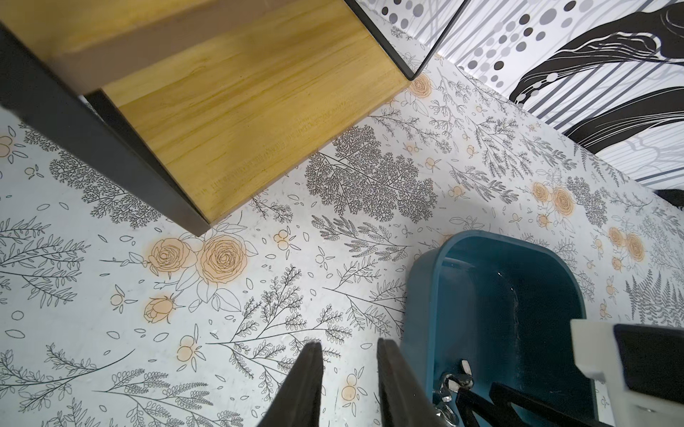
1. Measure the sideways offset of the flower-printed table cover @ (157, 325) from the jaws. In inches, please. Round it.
Something like 6 in left.
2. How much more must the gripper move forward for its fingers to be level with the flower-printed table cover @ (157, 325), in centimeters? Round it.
Close to 7 cm.
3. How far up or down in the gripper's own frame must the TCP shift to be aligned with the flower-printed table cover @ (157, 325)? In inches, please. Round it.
The gripper should go 3 in down.
